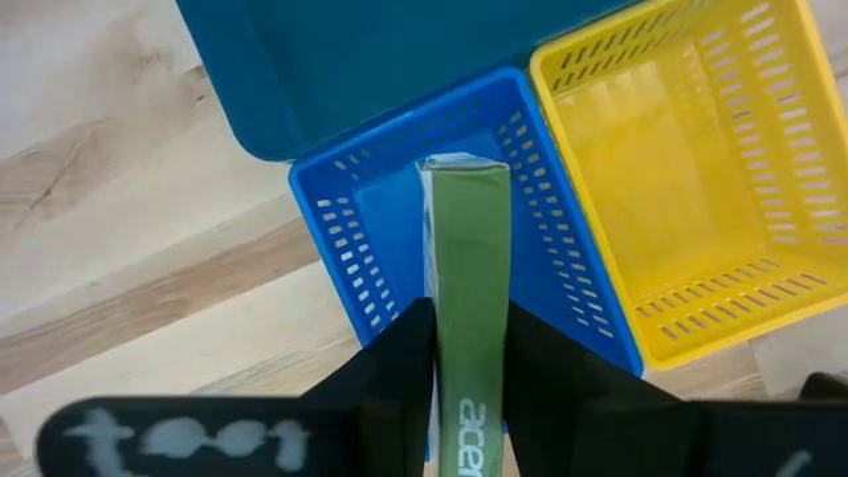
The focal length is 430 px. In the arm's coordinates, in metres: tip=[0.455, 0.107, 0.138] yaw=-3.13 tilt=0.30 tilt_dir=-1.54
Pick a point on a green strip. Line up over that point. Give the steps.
Green strip: pixel (467, 266)
Where the gripper would land: (466, 317)
Offset right in the image ≈ -0.002 m
Offset up in the image ≈ 0.016 m
Image right, in the arm's axes = (cos(yaw), sin(yaw)) = (cos(-3.13), sin(-3.13)) = (-1.000, -0.012)
Image up, in the arm's axes = (-sin(yaw), cos(yaw)) = (0.012, -1.000)
Move = offset right * image right + offset up * image up = -0.002 * (-1.000, -0.012) + 0.016 * (0.012, -1.000) = (0.002, -0.016) m
Goal = tip + move = (0.455, 0.107) + (0.002, -0.016) = (0.457, 0.091) m
Distance to move = sqrt(0.002^2 + (-0.016)^2) = 0.016 m
Lined up before moving (within 0.02 m)? 0.016 < 0.02, so yes
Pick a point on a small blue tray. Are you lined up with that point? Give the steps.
Small blue tray: pixel (347, 219)
Where the gripper would land: (466, 317)
Offset right in the image ≈ -0.054 m
Offset up in the image ≈ 0.026 m
Image right, in the arm's axes = (cos(yaw), sin(yaw)) = (cos(-3.13), sin(-3.13)) = (-1.000, -0.012)
Image up, in the arm's axes = (-sin(yaw), cos(yaw)) = (0.012, -1.000)
Move = offset right * image right + offset up * image up = -0.054 * (-1.000, -0.012) + 0.026 * (0.012, -1.000) = (0.054, -0.025) m
Goal = tip + move = (0.455, 0.107) + (0.054, -0.025) = (0.509, 0.082) m
Distance to move = sqrt(0.054^2 + (-0.025)^2) = 0.060 m
Lined up (within 0.02 m)? 0.060 >= 0.02, so no
